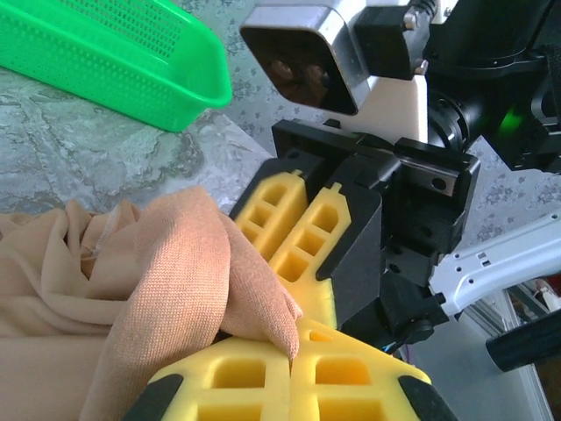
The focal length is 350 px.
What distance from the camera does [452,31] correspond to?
15.9 centimetres

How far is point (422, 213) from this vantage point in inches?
5.83

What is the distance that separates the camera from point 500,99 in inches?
7.82

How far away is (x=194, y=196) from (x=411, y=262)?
4.59 inches

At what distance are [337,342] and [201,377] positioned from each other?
0.098 feet

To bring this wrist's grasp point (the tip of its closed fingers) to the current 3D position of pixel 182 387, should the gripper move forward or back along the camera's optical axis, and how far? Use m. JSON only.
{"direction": "back", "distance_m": 0.033}

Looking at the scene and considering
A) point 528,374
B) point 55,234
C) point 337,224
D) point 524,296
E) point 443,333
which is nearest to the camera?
point 337,224

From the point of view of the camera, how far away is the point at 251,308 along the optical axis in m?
0.076

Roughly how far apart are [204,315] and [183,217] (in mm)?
24

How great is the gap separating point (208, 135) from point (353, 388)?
57.9 centimetres

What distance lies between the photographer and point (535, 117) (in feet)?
0.613

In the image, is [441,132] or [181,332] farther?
[441,132]

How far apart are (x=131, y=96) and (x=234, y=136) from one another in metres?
0.219

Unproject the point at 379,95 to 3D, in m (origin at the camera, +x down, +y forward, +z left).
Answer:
(-0.049, 0.144, -0.040)

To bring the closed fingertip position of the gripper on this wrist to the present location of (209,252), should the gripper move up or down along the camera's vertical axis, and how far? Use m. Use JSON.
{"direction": "up", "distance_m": 0.025}

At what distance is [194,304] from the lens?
0.074 m

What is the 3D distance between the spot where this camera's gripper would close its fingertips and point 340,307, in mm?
48

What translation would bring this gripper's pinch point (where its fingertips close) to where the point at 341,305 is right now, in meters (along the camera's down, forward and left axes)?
(0.003, 0.044, -0.021)

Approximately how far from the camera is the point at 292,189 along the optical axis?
146mm

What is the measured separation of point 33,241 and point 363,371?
29.5cm

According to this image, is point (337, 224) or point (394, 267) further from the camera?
point (394, 267)

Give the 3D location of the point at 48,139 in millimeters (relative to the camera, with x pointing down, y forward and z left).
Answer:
(-84, 395, 274)

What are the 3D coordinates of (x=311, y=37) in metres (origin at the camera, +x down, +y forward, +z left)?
(-0.053, 0.104, -0.008)

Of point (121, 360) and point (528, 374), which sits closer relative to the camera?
point (121, 360)

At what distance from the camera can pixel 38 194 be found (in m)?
0.348

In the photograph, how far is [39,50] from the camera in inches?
15.30

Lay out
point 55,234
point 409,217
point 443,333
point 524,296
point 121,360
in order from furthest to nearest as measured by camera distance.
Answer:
point 524,296 → point 443,333 → point 55,234 → point 409,217 → point 121,360
